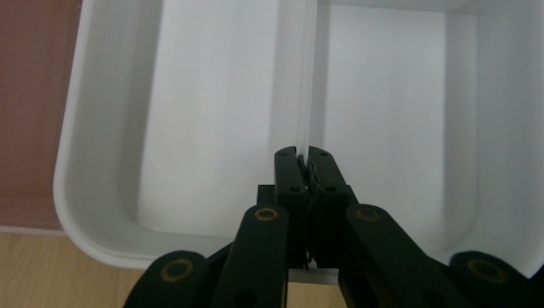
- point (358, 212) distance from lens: 7cm.
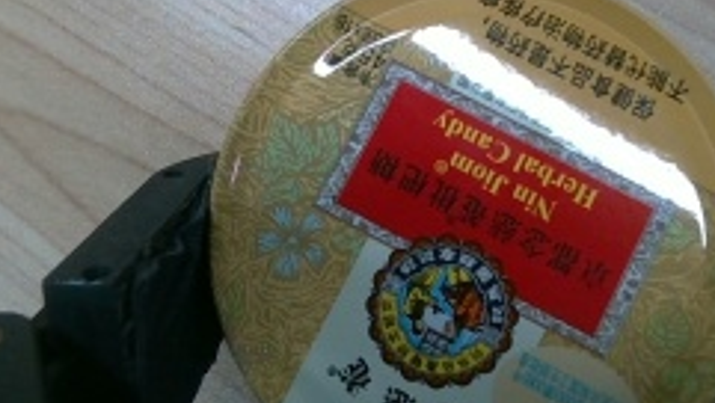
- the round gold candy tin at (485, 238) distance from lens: 7cm.
